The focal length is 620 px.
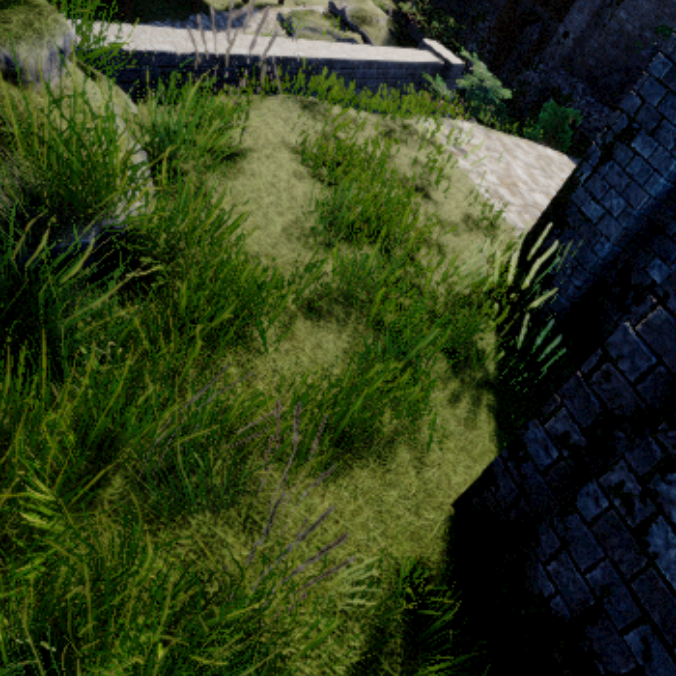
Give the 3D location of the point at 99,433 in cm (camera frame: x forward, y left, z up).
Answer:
(313, 115, -49)

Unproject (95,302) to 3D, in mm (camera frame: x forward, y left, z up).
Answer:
(3463, 1242, 152)

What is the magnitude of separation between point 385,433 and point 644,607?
193cm

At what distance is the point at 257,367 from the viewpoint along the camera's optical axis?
4.30m

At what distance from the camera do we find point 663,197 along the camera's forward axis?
5.97 meters

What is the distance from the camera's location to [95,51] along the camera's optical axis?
5964 mm

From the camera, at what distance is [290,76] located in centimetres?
1046

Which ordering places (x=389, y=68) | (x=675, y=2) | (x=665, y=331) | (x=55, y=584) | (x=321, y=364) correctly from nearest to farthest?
(x=55, y=584) → (x=665, y=331) → (x=321, y=364) → (x=389, y=68) → (x=675, y=2)

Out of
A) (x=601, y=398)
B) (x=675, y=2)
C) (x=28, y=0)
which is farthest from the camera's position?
(x=675, y=2)

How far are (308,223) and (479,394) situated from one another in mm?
2364

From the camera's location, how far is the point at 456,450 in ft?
14.7

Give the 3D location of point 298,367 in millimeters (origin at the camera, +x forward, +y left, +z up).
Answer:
(4489, 264, -242)

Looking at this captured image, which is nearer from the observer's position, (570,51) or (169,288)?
(169,288)

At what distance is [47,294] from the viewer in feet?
11.5

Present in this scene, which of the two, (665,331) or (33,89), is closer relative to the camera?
(665,331)

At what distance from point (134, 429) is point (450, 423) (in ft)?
8.06

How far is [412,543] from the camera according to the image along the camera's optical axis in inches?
142

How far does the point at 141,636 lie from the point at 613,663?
2162mm

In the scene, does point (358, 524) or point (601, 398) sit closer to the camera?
point (601, 398)

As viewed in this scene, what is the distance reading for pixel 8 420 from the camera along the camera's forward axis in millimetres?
3197

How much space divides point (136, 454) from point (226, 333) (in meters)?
1.24

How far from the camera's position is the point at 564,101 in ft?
69.0

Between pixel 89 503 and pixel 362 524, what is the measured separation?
1.48 m
